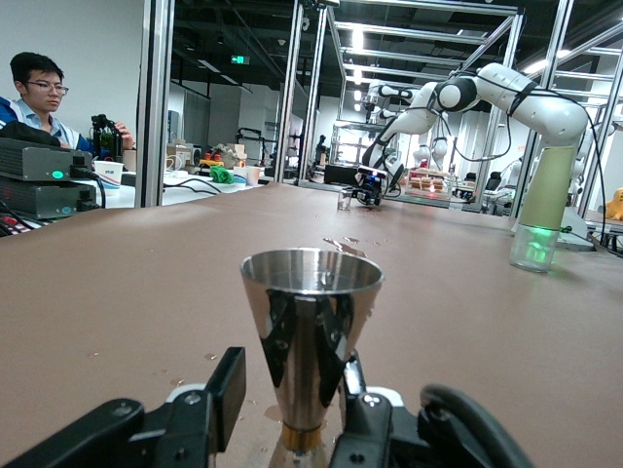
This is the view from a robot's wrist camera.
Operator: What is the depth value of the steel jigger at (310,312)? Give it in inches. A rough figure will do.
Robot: 4 in
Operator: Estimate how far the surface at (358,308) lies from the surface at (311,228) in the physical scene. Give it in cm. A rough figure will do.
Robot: 74 cm
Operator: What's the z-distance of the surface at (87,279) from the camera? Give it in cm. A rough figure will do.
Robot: 39 cm
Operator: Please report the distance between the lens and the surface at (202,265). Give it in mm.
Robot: 489 mm
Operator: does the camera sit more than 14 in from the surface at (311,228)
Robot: yes
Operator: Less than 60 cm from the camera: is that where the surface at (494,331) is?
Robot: yes
